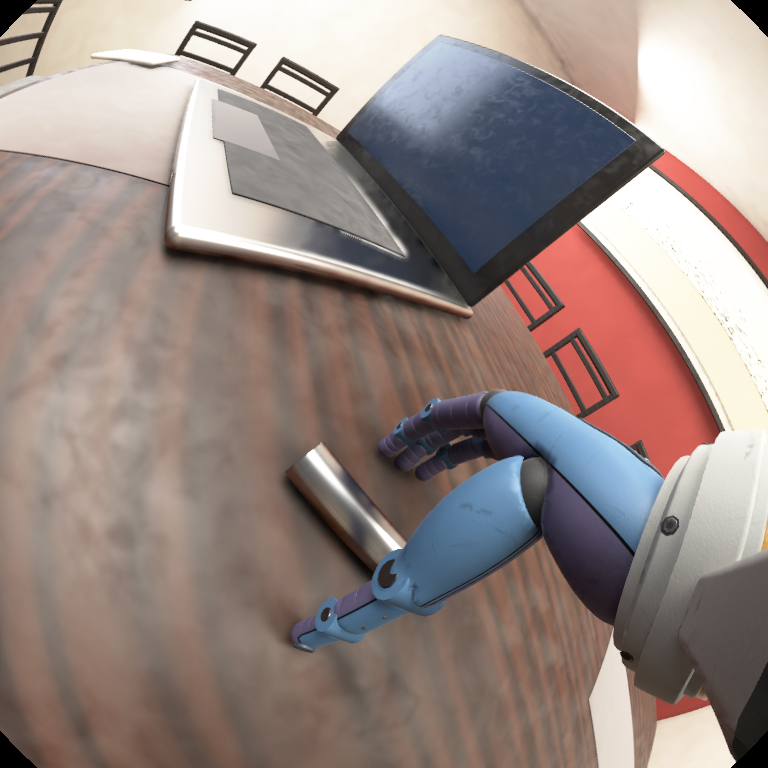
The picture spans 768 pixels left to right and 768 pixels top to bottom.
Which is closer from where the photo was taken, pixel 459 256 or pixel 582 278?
pixel 459 256

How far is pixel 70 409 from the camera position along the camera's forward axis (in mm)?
94

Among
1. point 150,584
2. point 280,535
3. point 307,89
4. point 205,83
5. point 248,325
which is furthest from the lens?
point 307,89

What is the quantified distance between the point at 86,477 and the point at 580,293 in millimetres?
2970

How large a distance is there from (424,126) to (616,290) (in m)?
2.382

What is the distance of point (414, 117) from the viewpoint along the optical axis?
21.64 inches

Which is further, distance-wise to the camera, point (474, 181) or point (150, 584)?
point (474, 181)

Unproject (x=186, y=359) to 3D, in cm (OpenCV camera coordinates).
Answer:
(-11.5, -1.4, 15.7)

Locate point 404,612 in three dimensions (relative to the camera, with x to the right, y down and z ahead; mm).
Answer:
(7, 81, 90)

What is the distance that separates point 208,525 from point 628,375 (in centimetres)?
267.9

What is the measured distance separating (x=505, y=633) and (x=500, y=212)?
0.585 meters

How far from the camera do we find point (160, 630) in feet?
0.251

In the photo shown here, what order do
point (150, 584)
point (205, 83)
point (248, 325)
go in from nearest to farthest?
point (150, 584)
point (248, 325)
point (205, 83)

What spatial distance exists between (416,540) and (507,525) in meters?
0.030

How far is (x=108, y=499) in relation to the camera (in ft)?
0.302

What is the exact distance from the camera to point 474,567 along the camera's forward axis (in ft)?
0.249

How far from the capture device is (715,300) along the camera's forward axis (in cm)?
129.4

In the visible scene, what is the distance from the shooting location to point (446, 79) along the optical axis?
480mm

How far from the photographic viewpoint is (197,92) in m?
0.332

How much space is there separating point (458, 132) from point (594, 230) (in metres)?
2.486

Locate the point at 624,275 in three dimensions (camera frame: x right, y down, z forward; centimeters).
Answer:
(194.0, -87.5, 188.5)

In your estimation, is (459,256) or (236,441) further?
(459,256)

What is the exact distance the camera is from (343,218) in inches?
14.18
